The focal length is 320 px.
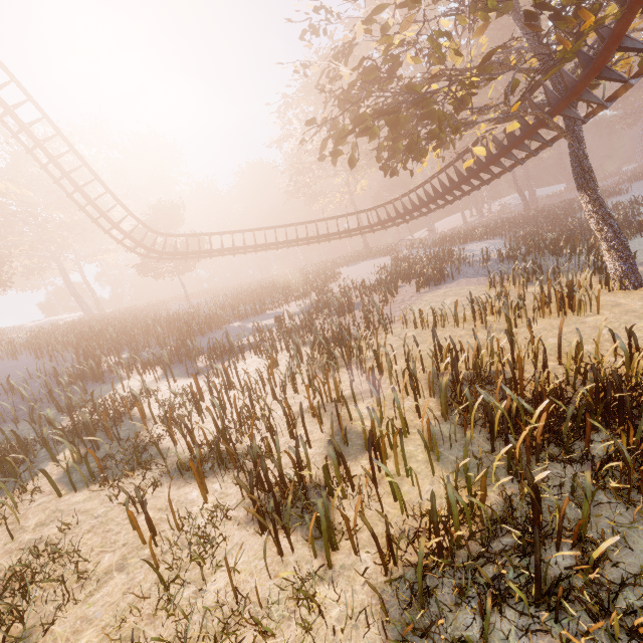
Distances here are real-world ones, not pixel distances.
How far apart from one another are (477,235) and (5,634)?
1566 inches

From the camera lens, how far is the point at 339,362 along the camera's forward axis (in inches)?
451

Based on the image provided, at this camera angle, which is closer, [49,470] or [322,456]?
[322,456]

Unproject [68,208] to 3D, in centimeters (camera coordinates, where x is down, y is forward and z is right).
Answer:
(-1219, 3469, -2726)

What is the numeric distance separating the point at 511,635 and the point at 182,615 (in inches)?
159

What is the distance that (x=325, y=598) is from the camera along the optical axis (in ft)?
12.7

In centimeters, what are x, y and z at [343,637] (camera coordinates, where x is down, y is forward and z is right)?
(362, 369, 25)

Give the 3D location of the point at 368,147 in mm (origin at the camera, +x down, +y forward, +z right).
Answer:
(-23179, 42750, 6212)

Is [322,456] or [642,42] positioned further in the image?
[642,42]

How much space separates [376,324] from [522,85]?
4973cm

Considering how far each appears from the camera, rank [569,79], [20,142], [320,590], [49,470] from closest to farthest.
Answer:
[320,590], [49,470], [569,79], [20,142]

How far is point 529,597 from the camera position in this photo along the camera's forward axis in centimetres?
371

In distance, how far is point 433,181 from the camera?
253 feet

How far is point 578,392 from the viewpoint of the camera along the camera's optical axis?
6637 millimetres

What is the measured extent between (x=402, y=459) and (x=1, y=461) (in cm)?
993

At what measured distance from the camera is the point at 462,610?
370cm

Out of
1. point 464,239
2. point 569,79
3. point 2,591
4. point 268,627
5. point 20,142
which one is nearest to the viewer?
point 268,627

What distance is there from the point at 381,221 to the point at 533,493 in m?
24.8

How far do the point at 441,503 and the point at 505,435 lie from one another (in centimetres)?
159

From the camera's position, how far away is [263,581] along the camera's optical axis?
14.9 feet

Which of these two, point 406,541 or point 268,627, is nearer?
point 268,627

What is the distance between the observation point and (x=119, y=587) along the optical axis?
495 cm

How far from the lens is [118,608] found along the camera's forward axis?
4633 mm
